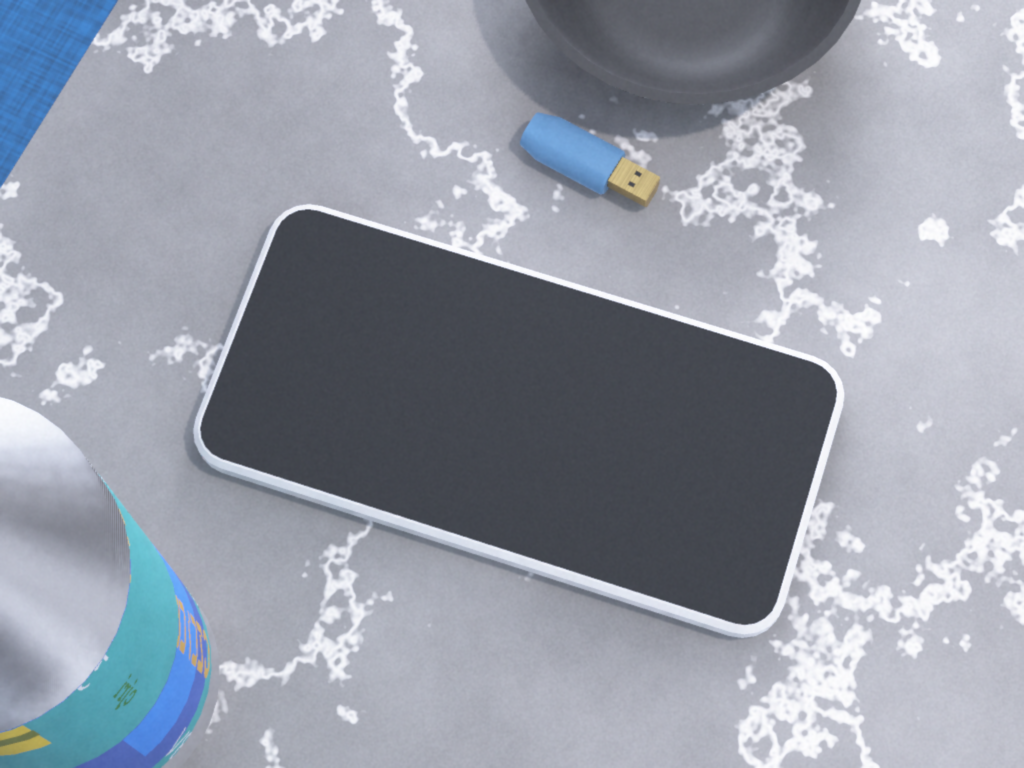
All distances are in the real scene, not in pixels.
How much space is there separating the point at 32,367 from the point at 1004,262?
26.2 centimetres

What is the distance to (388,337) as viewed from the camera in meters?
0.54

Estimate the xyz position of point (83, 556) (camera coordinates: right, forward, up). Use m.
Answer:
(-0.079, 0.378, -0.032)

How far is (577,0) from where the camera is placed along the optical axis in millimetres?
570

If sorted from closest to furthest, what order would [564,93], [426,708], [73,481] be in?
[73,481]
[426,708]
[564,93]

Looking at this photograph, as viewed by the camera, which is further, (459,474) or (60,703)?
(459,474)

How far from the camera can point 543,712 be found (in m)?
0.52

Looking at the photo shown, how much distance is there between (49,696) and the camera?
0.39 m

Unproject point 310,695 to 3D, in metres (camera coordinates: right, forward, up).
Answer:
(-0.051, 0.519, -0.079)

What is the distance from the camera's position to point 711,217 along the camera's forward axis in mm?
558

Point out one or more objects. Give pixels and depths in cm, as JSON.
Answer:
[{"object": "plug", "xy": [587, 159], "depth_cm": 55.2}]

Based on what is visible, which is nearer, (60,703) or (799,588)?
(60,703)

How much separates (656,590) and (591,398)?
0.05 m

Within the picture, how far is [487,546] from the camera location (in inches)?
20.55

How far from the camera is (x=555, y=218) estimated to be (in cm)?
55.8

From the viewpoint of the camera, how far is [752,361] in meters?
0.54

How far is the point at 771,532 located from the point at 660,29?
147mm

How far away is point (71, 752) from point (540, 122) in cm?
21.7
